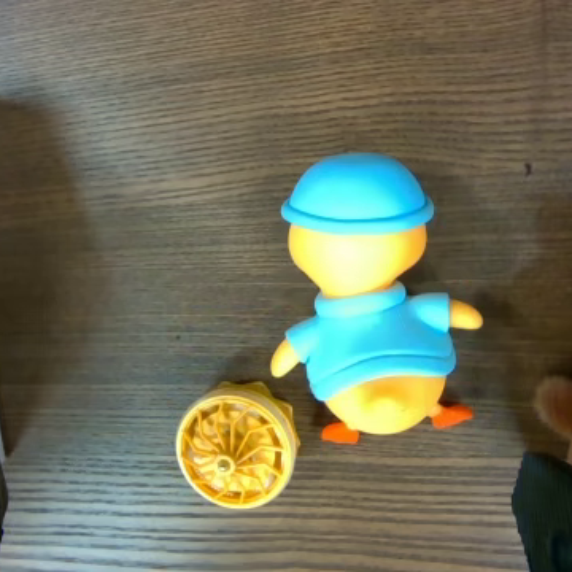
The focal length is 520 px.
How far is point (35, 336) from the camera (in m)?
0.253
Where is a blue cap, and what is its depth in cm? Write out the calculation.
Position in the image: (358, 196)
Edge pixels: (293, 193), (423, 193)
Size in the image = 423 - 293 = 130 px
Physical size ≈ 4.5 cm
Distance from the camera = focal length * physical size / size in the image = 520 * 4.5 / 130 = 18.0 cm
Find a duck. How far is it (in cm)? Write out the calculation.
Position in the image: (372, 343)
Edge pixels: (370, 432), (389, 158)
Size in the image = sqrt((389 - 370)^2 + (432 - 158)^2) = 275 px
Physical size ≈ 9.5 cm
Distance from the camera = focal length * physical size / size in the image = 520 * 9.5 / 275 = 18.0 cm
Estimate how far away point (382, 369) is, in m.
0.172
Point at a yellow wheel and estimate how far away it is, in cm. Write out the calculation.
Position in the image: (239, 442)
Edge pixels: (237, 385), (237, 507)
Size in the image = 507 - 385 = 122 px
Physical size ≈ 5.1 cm
Distance from the camera = focal length * physical size / size in the image = 520 * 5.1 / 122 = 21.7 cm
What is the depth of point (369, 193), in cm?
17.2
